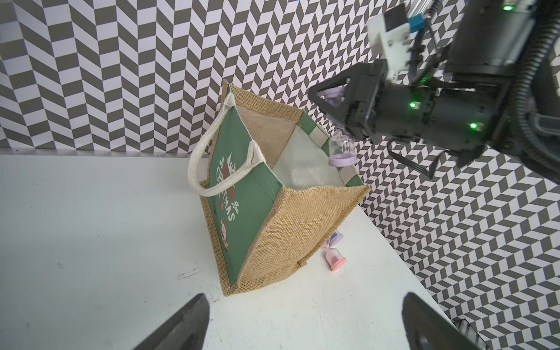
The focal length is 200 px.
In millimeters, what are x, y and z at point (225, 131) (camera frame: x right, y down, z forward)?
(-104, -77, 312)

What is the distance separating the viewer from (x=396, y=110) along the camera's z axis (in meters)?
0.217

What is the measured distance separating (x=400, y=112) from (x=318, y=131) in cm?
20.4

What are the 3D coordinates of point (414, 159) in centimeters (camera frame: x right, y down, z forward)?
(40.5, -7.2, 64.3)

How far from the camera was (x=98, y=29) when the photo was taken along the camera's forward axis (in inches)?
11.88

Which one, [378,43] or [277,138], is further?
[277,138]

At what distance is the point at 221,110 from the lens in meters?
0.297

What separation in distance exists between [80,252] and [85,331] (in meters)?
0.101

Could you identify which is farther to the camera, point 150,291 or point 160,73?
point 160,73

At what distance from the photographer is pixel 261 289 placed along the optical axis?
360 millimetres

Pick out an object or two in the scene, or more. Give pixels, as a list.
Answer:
- lilac hourglass [339, 145]

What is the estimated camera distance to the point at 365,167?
2.508 ft

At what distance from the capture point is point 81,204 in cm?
31.6

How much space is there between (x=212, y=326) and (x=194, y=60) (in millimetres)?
448

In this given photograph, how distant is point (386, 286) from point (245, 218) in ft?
1.494

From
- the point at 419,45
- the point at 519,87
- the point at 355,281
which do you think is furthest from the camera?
the point at 355,281

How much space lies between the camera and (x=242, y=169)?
0.243 metres

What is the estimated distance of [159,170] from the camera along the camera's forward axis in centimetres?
42.5
